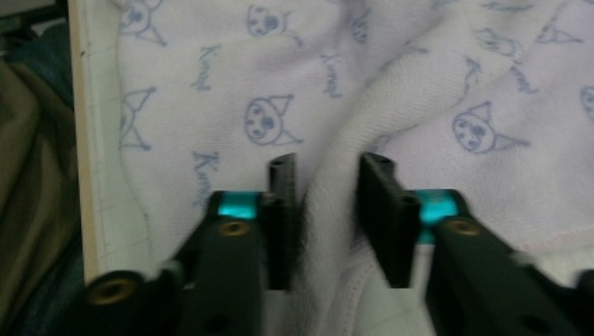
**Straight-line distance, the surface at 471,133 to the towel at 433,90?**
0.029 m

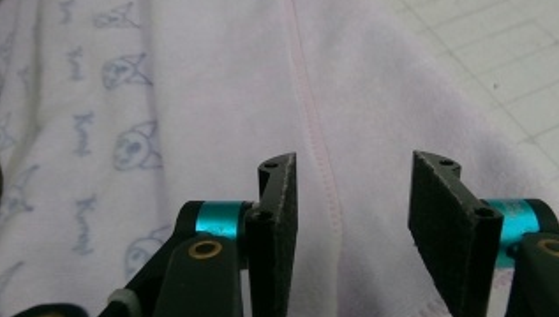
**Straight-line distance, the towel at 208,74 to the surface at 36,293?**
0.119 m

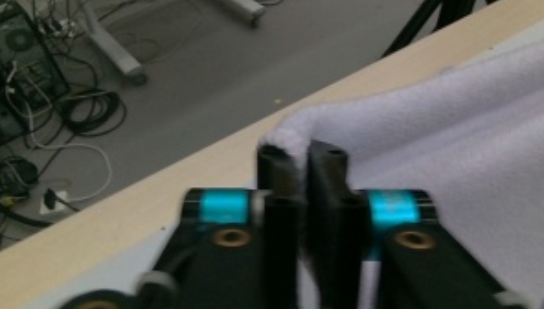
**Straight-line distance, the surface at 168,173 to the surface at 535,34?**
0.454 m

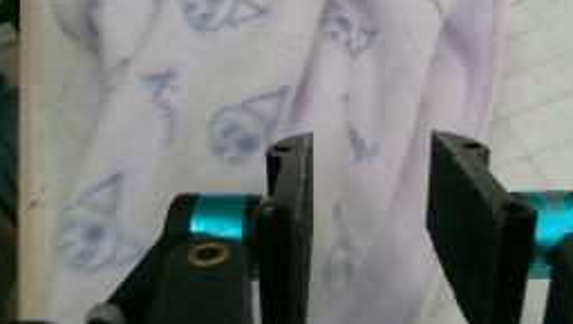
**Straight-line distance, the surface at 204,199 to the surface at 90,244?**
0.100 m

